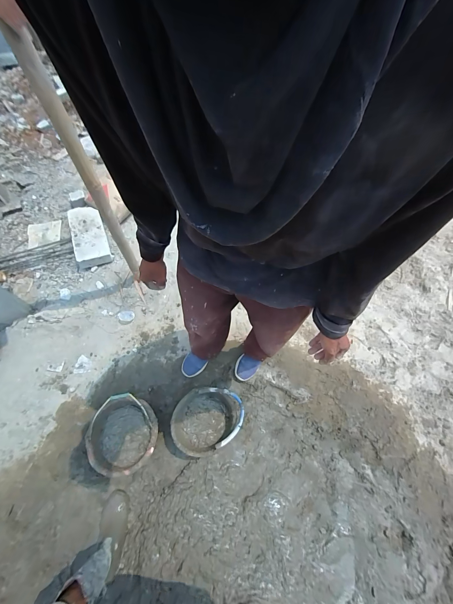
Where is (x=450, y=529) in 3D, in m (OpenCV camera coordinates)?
(0.919, 0.933, 1.030)

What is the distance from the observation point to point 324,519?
1088 millimetres

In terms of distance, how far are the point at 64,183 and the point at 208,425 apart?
1.97m

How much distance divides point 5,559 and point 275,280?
139.5cm

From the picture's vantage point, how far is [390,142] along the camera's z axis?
0.676 feet

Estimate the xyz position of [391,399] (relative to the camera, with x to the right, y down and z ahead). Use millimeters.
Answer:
(830, 489, 1262)

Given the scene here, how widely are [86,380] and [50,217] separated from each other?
1.24 meters

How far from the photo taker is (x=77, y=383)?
4.062ft

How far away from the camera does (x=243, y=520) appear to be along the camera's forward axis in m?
1.05

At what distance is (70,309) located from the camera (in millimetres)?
1429

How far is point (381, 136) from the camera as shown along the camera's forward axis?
0.20 meters

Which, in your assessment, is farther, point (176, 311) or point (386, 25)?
point (176, 311)

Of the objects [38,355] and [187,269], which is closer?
[187,269]

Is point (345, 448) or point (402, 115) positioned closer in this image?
point (402, 115)

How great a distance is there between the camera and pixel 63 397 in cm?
120.1

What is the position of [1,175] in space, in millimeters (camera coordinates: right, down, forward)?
(-1686, -948, 1882)

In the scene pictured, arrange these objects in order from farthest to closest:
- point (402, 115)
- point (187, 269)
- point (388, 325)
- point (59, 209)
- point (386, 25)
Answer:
point (59, 209) > point (388, 325) > point (187, 269) > point (402, 115) > point (386, 25)

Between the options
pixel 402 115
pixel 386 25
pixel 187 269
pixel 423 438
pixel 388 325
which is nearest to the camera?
pixel 386 25

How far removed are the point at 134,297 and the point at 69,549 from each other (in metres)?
1.12

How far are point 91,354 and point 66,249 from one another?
2.596ft

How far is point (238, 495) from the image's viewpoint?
110.5cm

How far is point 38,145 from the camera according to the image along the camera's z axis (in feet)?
6.67

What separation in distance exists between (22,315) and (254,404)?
133.6 cm
